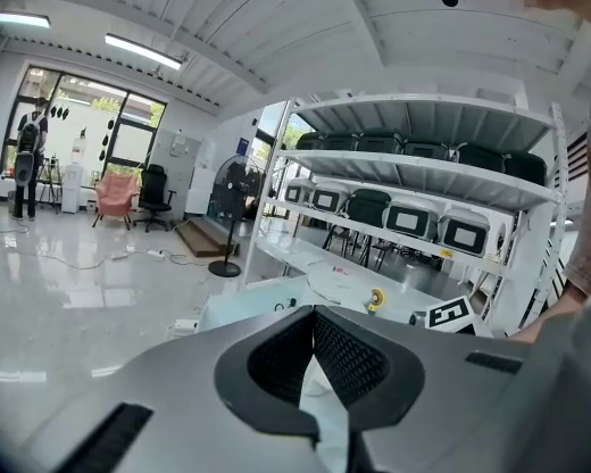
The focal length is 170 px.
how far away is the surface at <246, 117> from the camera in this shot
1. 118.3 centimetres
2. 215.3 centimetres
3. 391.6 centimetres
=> 3.
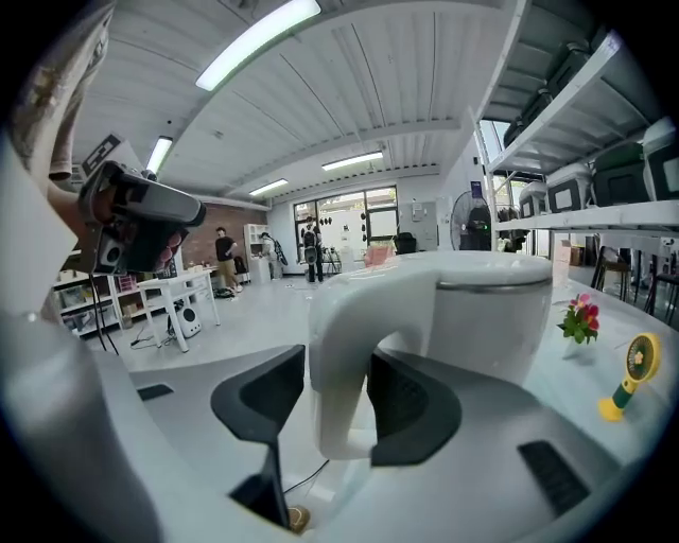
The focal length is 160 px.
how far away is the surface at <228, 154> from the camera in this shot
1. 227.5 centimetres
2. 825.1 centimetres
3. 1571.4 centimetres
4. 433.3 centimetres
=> 1.
